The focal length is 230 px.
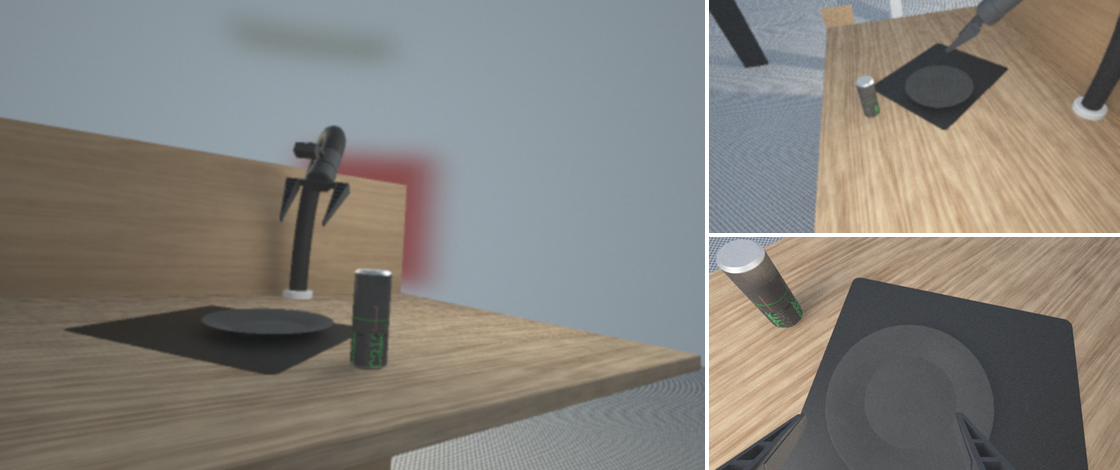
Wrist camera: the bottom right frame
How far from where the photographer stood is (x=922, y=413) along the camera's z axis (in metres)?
0.337

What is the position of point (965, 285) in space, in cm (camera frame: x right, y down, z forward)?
(9.9, -13.4, 44.8)

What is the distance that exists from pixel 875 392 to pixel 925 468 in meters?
0.125

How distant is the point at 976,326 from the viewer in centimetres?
41.0

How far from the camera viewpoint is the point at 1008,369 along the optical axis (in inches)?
14.97

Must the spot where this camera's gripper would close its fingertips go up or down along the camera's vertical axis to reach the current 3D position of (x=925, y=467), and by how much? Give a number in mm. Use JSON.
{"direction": "down", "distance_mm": 111}

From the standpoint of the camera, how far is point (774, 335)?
375mm

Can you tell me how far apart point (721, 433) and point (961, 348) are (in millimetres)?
362

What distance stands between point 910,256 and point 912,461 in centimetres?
37.9

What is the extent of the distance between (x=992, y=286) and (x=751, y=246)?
0.392 metres

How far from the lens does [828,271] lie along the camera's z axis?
0.437 m

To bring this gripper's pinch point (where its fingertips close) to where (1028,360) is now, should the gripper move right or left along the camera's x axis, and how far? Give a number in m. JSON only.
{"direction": "right", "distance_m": 0.215}

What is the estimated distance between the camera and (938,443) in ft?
1.053

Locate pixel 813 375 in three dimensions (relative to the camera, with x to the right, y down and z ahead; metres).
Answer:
(-0.156, 0.035, 0.353)

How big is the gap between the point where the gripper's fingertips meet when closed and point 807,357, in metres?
0.278

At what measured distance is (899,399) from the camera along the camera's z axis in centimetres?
34.3

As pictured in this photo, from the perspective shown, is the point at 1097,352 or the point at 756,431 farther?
the point at 1097,352

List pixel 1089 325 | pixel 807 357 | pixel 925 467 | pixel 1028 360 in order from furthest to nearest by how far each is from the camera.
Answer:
pixel 1089 325, pixel 1028 360, pixel 807 357, pixel 925 467

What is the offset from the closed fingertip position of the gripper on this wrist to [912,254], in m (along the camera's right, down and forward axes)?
(0.015, -0.243, 0.337)

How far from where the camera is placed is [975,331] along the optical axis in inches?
15.96

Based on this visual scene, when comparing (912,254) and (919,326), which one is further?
(912,254)

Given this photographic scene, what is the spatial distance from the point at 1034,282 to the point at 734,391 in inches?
22.04

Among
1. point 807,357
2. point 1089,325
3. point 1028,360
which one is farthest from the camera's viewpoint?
point 1089,325

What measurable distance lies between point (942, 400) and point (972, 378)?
0.190ft

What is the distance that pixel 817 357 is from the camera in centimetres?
36.5

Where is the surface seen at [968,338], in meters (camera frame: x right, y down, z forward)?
(0.093, -0.027, 0.399)
